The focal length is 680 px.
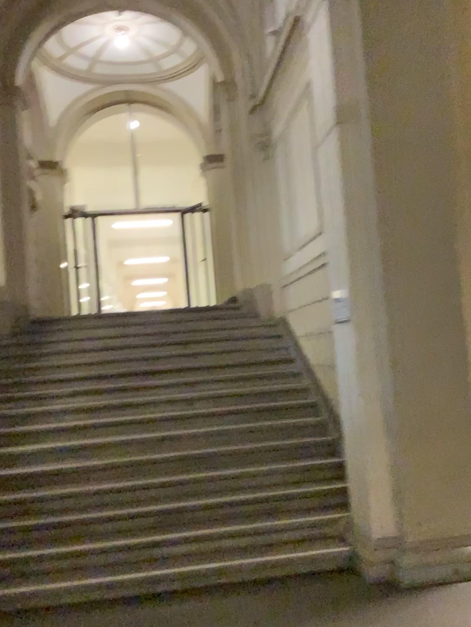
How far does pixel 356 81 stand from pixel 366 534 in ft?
10.2

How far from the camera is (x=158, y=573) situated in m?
4.65

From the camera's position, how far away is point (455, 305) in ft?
15.0

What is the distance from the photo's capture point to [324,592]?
14.2ft

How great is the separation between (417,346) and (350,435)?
2.63ft

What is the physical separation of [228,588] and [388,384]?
5.62 feet

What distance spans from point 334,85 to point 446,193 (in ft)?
3.61

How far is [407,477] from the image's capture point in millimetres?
4446

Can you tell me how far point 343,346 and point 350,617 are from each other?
1747 mm

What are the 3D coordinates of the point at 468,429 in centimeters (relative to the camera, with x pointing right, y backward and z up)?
(156, -453, -78)

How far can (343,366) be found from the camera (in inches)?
188

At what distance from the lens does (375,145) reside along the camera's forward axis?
15.1 feet

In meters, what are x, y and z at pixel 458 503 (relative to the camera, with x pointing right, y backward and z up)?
(1.49, -4.48, -1.26)

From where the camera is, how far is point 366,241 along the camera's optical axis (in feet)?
15.0

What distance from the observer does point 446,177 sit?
4629mm

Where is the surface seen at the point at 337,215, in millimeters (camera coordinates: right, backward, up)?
(705, -4679, 676)

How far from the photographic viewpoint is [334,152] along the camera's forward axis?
4700 millimetres
